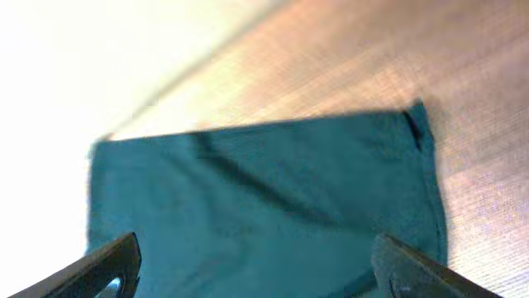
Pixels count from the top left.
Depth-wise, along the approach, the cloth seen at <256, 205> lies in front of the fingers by 0.156 meters.
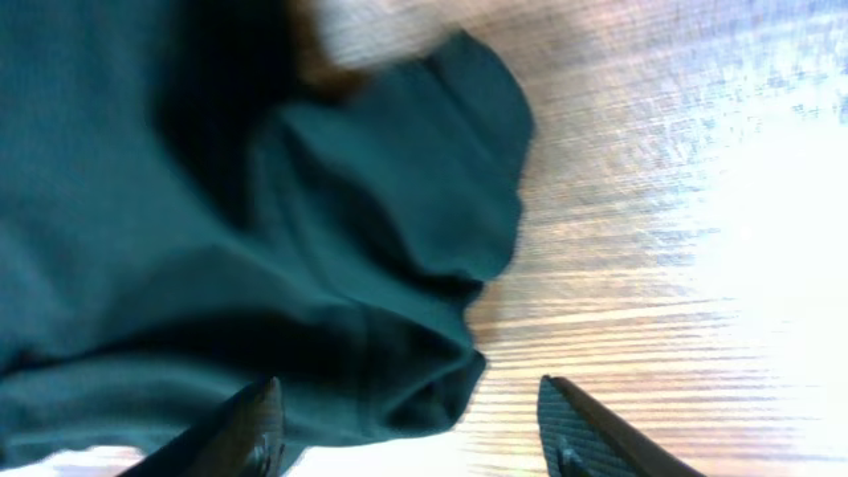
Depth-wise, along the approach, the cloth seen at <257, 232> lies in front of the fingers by 0.067 meters.
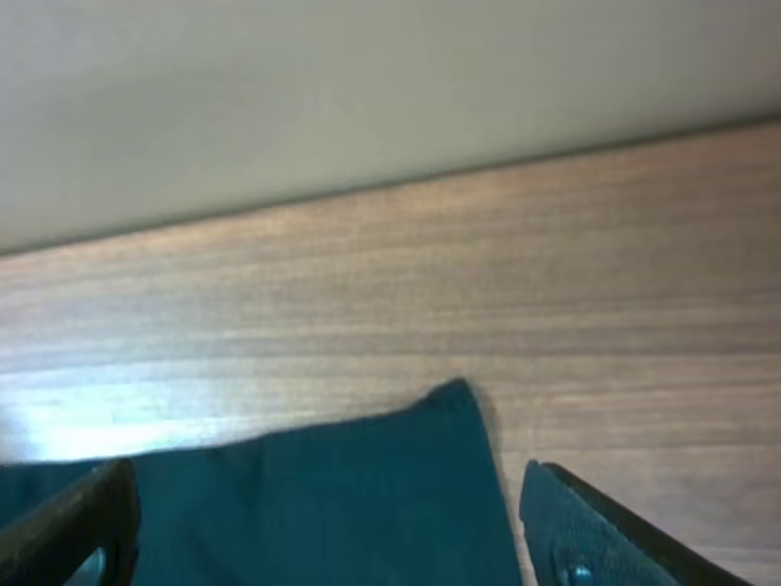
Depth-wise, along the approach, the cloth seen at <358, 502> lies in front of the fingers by 0.141 meters.
